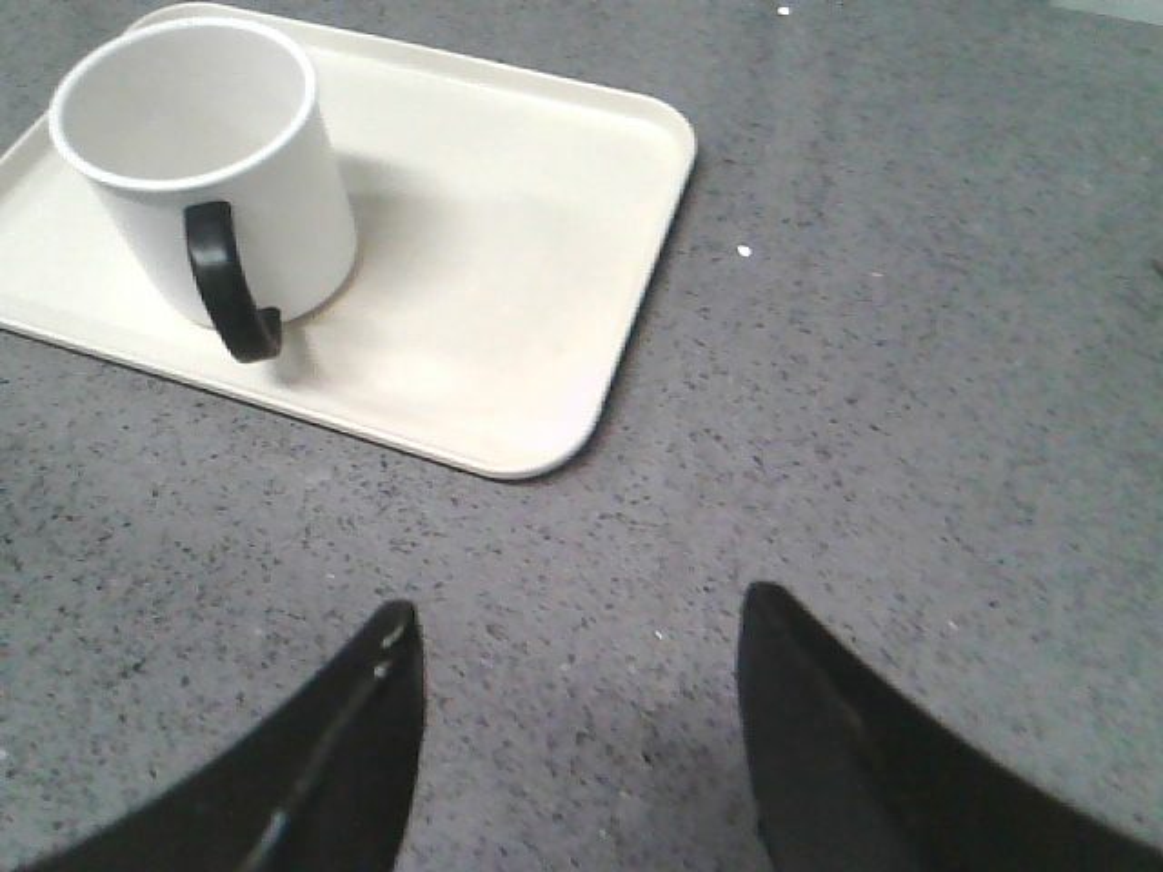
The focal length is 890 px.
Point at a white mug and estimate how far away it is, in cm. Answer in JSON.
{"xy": [191, 122], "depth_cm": 35.5}
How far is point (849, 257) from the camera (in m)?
0.401
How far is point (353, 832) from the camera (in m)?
0.081
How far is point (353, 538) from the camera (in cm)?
32.8
